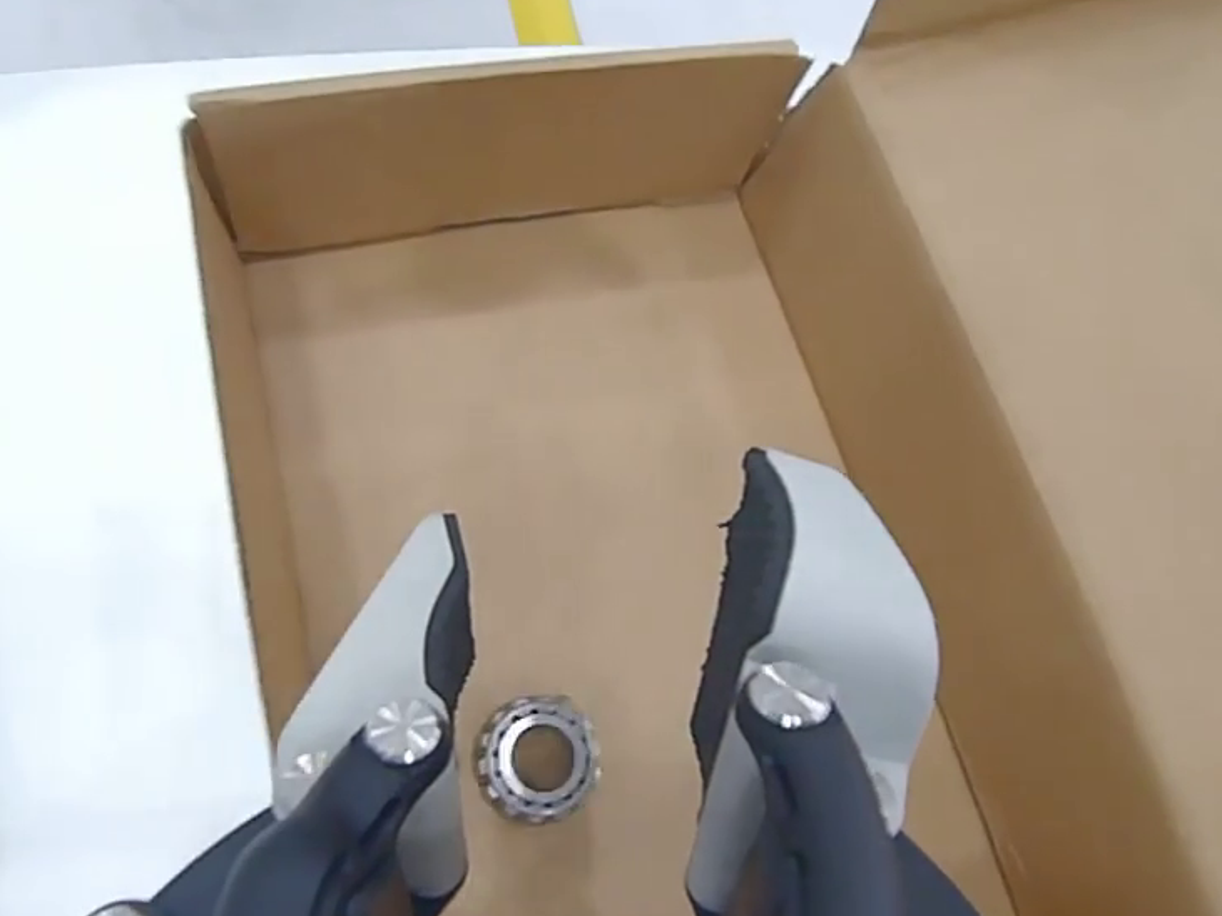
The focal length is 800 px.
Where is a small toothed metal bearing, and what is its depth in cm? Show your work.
Pixel: (537, 759)
Endpoints: (531, 697), (540, 824)
Apparent size = √((540 - 531)² + (824 - 697)²) = 127 px
Real size ≈ 3.5 cm
Distance = focal length × real size / apparent size = 800 × 3.5 / 127 = 22.0 cm
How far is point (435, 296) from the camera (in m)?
0.291
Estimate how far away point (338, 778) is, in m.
0.081
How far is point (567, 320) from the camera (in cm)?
29.5
